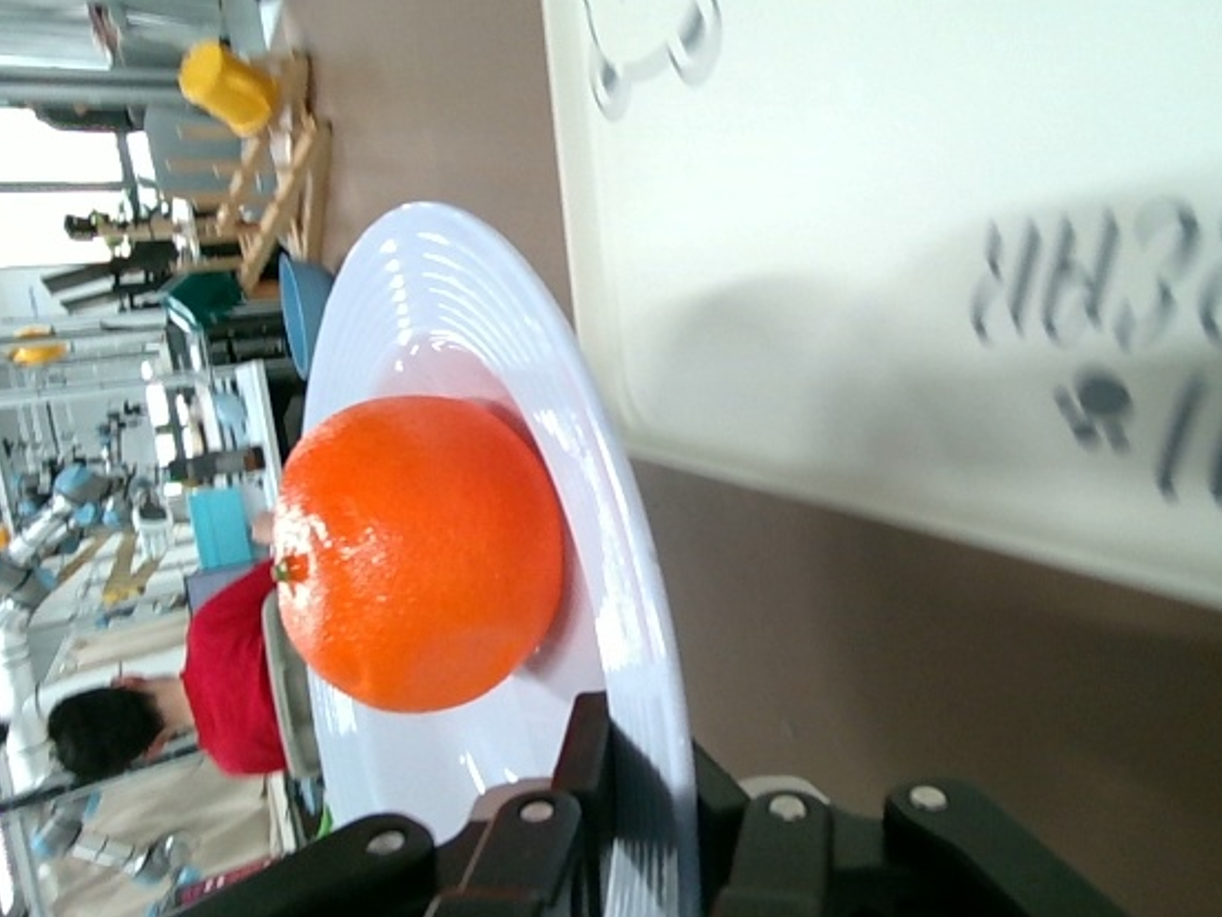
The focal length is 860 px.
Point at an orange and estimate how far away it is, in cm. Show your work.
Location: (417, 523)
Opposite edges: (418, 397), (418, 709)
Size in the image = 709 - 397 = 312 px
True size: about 7.0 cm
Distance = focal length * true size / size in the image = 860 * 7.0 / 312 = 19.3 cm
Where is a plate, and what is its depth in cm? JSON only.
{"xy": [437, 311], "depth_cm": 19.3}
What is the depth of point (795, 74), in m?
0.28
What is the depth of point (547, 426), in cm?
15.1
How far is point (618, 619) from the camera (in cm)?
13.6
